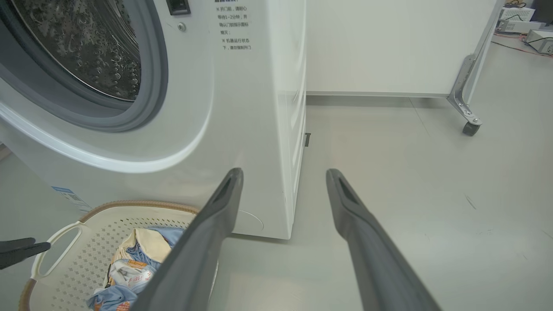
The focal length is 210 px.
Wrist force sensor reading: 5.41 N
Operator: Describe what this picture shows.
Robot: Two dark gripper fingers reach toward a white front-loading washing machine on a pale grey floor, with a basket of fabric at the lower left and a white panel on a wheeled stand behind.
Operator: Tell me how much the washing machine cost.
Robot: I can't tell the washing machine's price from this photo.
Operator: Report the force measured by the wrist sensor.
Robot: The wrist force sensor reads 5.41 N.
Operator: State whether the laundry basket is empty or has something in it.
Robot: The laundry basket has some clothes or fabric in it.
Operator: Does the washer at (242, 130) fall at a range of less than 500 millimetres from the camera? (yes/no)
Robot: yes
